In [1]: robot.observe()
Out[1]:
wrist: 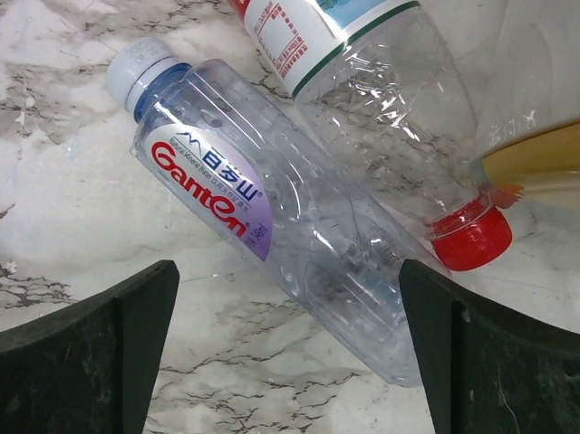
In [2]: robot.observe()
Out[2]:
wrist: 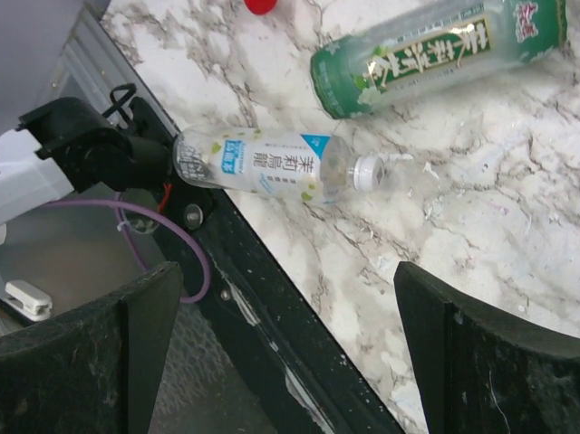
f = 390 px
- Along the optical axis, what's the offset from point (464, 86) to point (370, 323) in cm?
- 4.9 cm.
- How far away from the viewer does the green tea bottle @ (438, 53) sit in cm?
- 27.1 cm.
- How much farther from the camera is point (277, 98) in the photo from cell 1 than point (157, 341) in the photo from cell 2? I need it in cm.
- 7.3 cm.
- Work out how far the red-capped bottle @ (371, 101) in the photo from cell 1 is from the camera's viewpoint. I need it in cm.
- 19.5 cm.
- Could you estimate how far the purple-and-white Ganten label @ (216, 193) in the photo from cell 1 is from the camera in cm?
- 15.0 cm.
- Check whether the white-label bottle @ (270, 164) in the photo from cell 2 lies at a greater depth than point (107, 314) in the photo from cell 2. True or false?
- True.
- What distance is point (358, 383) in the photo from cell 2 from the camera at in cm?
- 37.2 cm.
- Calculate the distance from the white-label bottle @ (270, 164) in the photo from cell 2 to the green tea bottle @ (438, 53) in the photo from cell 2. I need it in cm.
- 15.6 cm.
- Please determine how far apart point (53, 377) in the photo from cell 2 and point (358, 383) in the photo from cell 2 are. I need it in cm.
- 34.4 cm.
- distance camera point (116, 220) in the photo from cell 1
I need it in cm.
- 20.2 cm.
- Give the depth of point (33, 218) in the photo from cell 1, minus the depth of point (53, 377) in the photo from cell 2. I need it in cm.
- 12.9 cm.
